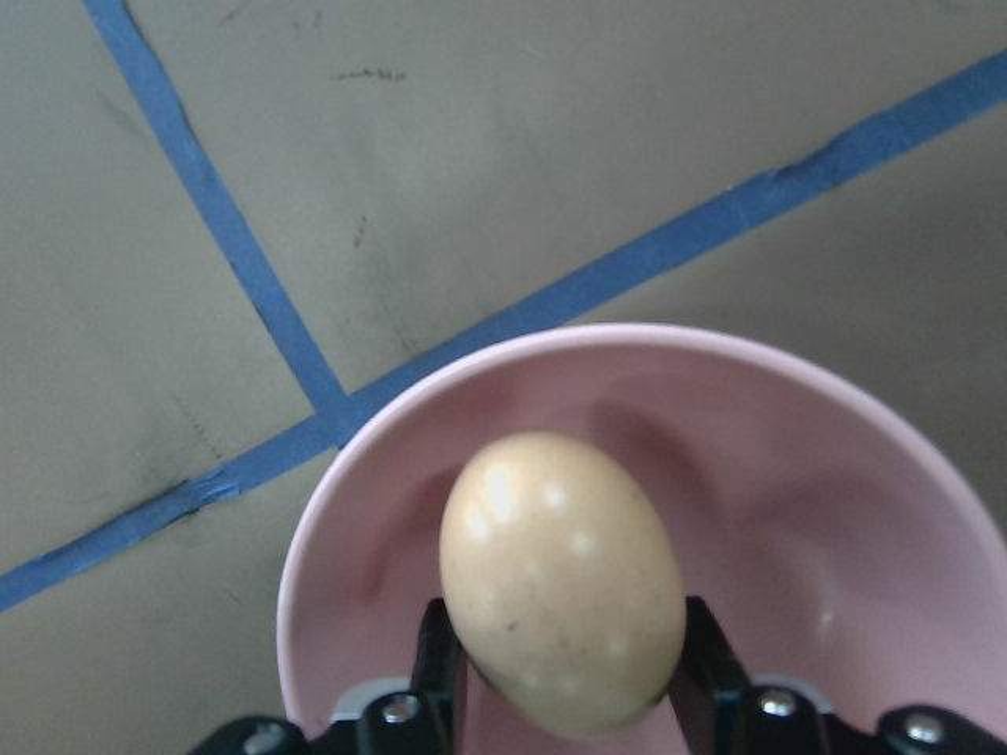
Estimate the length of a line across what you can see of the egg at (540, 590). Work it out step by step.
Real size ~ 4.6 cm
Edges: (455, 625), (668, 540)
Size in pixels = sqrt((668 - 455)**2 + (625 - 540)**2) = 229 px
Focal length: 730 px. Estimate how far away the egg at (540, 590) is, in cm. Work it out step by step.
Depth = focal length * real size / size in pixels = 730 * 4.6 / 229 = 14.7 cm
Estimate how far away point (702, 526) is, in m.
0.17
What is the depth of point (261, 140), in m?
0.18
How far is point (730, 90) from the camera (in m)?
0.16
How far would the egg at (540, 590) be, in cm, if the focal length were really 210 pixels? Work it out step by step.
Depth = focal length * real size / size in pixels = 210 * 4.6 / 229 = 4.2 cm
